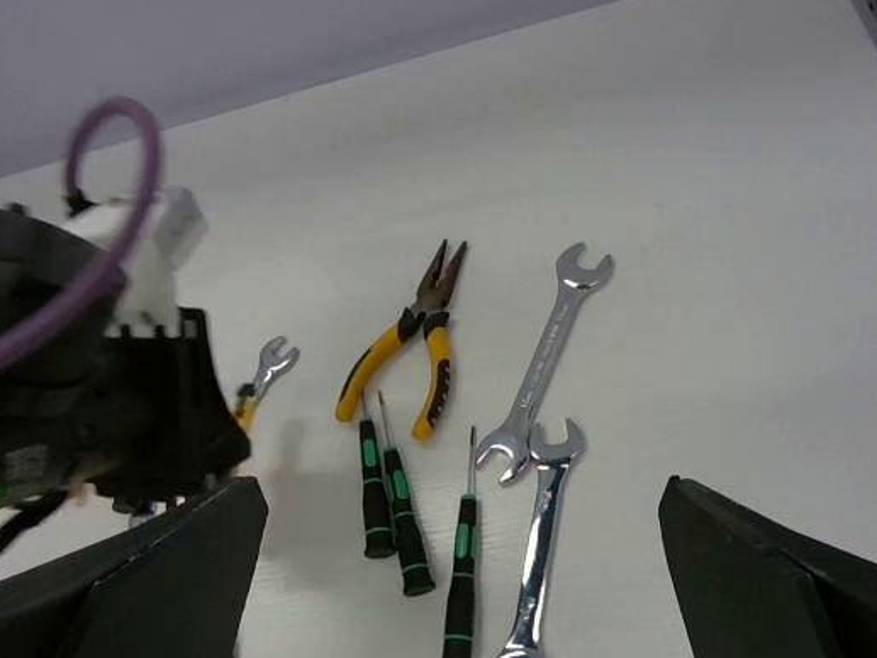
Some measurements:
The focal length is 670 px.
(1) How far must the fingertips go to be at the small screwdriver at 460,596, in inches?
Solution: It's 9.6 in.
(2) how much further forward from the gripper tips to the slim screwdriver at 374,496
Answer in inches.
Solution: Roughly 5.7 in.
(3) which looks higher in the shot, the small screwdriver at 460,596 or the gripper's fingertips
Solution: In the shot, the gripper's fingertips appear higher than the small screwdriver at 460,596.
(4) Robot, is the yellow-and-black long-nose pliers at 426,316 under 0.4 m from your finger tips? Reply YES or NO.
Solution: YES
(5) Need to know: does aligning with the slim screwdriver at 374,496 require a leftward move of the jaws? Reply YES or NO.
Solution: YES
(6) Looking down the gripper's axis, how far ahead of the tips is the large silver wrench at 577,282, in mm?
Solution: The large silver wrench at 577,282 is 279 mm ahead.
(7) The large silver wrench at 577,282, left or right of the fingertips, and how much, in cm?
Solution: Around 8.0 cm to the right.
